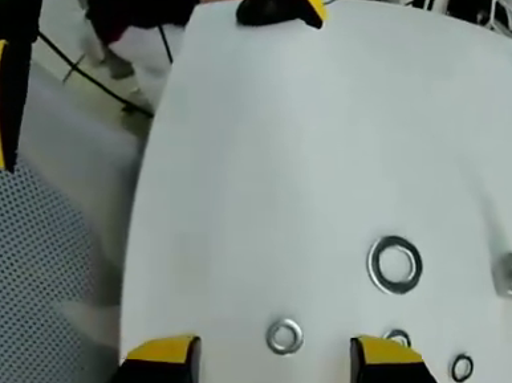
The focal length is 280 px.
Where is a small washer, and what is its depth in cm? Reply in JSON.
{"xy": [287, 335], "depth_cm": 13.2}
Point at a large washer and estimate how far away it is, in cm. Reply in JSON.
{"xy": [395, 264], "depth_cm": 14.4}
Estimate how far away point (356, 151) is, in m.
0.179
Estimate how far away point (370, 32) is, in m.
0.255
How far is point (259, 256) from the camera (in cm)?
15.2
